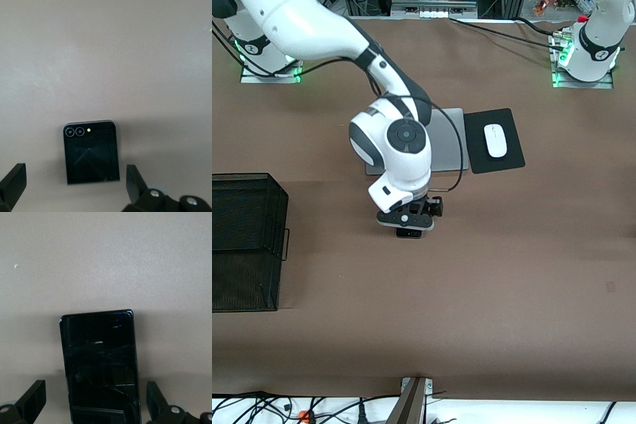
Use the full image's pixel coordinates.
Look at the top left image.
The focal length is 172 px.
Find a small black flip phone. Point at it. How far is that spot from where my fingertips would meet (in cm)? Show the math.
Where the fingertips would meet: at (77, 168), depth ≈ 16.4 cm
Small black flip phone: at (91, 152), depth ≈ 23.0 cm
Ahead = object depth - fingertip depth = 23.0 - 16.4 = 6.6 cm
Right of the fingertips ≈ 1.4 cm
Down from the fingertips ≈ 0.2 cm
Distance = √(ahead² + right² + down²) = √(6.6² + 1.4² + 0.2²) = 6.7 cm
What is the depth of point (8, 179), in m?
0.122
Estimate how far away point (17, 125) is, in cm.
24.2
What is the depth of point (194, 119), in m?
0.239
